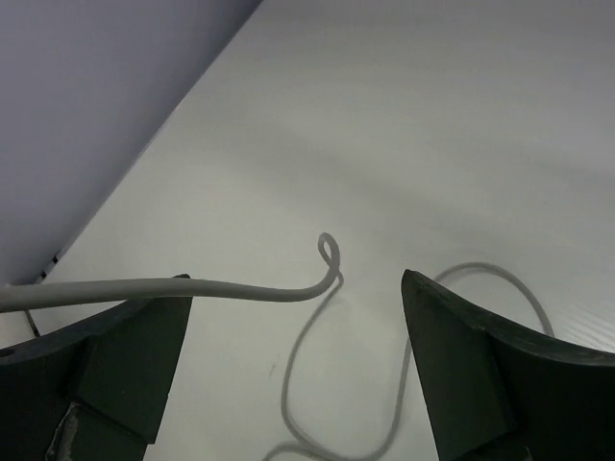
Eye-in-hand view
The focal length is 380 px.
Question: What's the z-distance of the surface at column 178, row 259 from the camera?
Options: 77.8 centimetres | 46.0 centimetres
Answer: 46.0 centimetres

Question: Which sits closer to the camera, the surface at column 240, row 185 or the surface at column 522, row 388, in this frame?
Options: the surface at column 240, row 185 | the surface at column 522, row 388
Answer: the surface at column 522, row 388

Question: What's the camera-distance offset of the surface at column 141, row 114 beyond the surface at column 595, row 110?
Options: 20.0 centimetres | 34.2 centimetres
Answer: 34.2 centimetres

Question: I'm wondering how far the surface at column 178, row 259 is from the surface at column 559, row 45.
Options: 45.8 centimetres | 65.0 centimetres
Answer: 45.8 centimetres

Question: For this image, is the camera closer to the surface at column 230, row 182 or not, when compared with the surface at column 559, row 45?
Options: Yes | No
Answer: No

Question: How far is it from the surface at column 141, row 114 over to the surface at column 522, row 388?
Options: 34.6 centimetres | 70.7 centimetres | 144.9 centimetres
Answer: 70.7 centimetres

